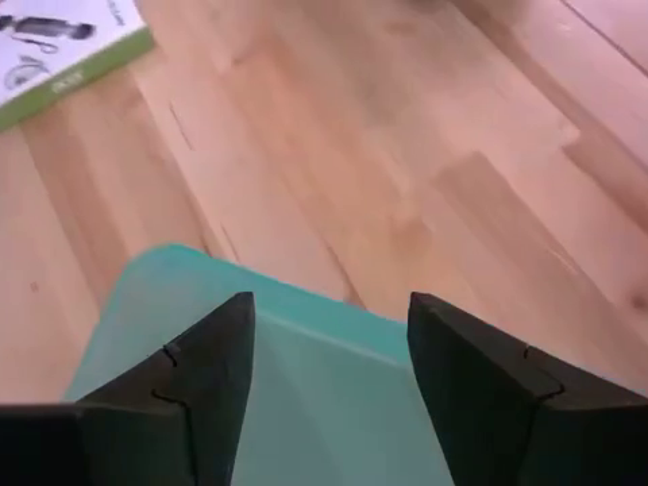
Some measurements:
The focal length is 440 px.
Across and up/down, how far is the green-edged white box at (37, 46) from where the TCP is pointing (cm)? Return JSON. Use signs: + is right and up.
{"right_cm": -16.9, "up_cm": 7.2}

What is the depth value of the green-edged white box (cm)? Return JSON.
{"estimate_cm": 26.5}

